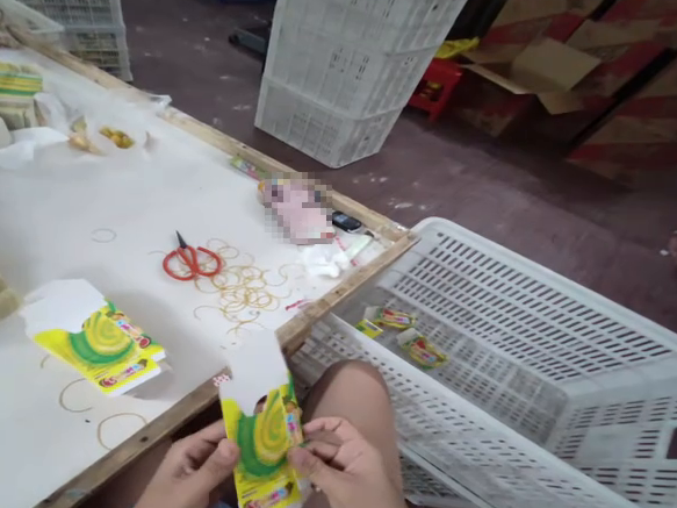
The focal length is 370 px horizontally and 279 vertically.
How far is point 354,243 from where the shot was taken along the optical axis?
62.7cm

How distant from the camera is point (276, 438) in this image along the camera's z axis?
25.2cm

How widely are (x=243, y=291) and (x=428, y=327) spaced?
61.1cm

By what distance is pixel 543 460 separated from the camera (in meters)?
0.495

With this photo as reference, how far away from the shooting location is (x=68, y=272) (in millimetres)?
426

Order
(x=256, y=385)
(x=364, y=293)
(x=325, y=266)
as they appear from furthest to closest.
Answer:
(x=364, y=293) > (x=325, y=266) > (x=256, y=385)

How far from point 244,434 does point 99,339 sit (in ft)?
0.640

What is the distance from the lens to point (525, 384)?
0.915 metres

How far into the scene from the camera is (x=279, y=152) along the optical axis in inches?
81.70

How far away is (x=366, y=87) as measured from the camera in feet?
5.413

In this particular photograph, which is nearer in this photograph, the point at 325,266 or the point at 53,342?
the point at 53,342

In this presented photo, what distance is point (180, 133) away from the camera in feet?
2.402

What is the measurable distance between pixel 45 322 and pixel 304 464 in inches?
12.11

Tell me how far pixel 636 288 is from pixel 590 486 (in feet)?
5.635

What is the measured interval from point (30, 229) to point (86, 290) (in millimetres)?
207

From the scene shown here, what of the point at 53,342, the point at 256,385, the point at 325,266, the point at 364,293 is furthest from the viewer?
the point at 364,293

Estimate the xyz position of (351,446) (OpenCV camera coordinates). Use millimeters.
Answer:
(13, 204, 274)

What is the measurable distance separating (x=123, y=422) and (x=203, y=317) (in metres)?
0.180

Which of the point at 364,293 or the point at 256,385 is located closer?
the point at 256,385

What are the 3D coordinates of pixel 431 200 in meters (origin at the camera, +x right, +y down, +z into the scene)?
(0.410, -0.304, 1.965)

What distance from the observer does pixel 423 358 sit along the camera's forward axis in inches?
32.53

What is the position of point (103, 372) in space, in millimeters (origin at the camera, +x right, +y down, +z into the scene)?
(-211, 139, 284)

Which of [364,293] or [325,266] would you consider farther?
[364,293]
